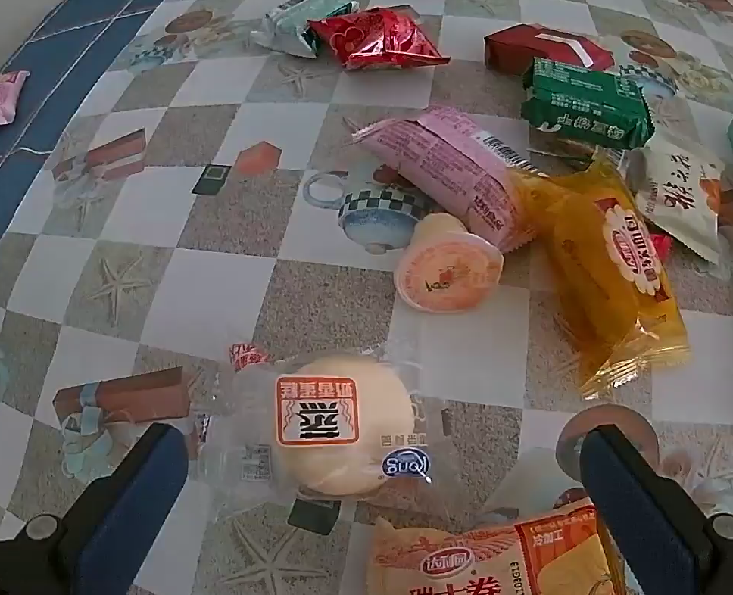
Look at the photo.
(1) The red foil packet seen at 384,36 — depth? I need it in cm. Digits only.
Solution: 26.7
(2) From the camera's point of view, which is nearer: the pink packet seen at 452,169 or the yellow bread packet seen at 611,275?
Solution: yellow bread packet
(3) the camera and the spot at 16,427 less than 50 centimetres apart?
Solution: Yes
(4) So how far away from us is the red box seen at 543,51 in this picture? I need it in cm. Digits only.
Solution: 24.8
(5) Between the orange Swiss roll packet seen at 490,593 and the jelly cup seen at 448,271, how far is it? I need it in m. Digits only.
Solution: 0.134
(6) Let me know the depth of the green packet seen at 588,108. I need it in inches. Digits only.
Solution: 8.4
